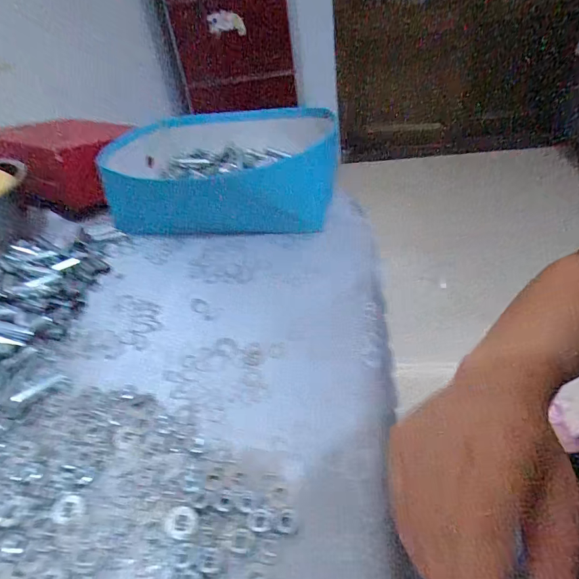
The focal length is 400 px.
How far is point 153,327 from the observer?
0.382m

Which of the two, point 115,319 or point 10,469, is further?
point 115,319

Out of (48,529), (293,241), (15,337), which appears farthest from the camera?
(293,241)

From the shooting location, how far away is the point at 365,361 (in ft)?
1.062

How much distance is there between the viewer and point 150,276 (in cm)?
45.0

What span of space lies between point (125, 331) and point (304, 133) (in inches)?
14.90

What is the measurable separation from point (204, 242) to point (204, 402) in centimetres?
24.0

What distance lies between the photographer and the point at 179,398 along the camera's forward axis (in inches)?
12.27

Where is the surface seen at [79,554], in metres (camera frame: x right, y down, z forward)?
(-0.119, 0.150, 0.230)

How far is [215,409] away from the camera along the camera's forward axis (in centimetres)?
29.8

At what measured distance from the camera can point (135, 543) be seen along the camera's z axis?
0.231m

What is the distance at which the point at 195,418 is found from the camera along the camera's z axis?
0.294 m

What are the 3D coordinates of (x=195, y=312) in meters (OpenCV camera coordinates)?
(-0.091, 0.022, 0.392)

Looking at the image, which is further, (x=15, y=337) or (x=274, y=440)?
(x=15, y=337)

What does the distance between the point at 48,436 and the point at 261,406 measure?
156 mm

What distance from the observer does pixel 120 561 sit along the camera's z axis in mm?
225

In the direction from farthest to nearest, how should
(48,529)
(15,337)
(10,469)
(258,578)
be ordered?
(15,337) → (10,469) → (48,529) → (258,578)

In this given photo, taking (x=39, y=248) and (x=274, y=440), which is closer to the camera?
(x=274, y=440)

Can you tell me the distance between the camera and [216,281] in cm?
42.8

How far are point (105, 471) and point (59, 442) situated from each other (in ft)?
0.159

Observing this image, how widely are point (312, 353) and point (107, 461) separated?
0.167 m

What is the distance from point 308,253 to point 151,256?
190mm

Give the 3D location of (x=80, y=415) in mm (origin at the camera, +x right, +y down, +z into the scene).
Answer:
(-158, 95, 304)
